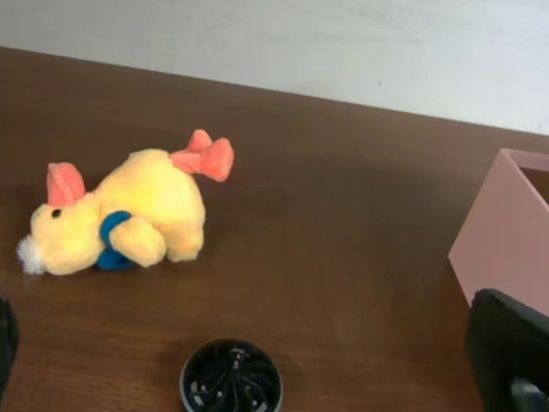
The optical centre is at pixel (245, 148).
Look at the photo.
Query: What would the camera-frame (x right, y down, z forward) coordinates of the black disc be, in inches, if you shifted the origin to the gripper's fingertips?
Result: (-0.2, 3.2, 5.6)
Query: What would the camera-frame (x right, y down, z forward) coordinates of the yellow plush toy be, in inches, if you shifted the origin to the gripper's fingertips?
Result: (-3.2, 0.6, 8.1)
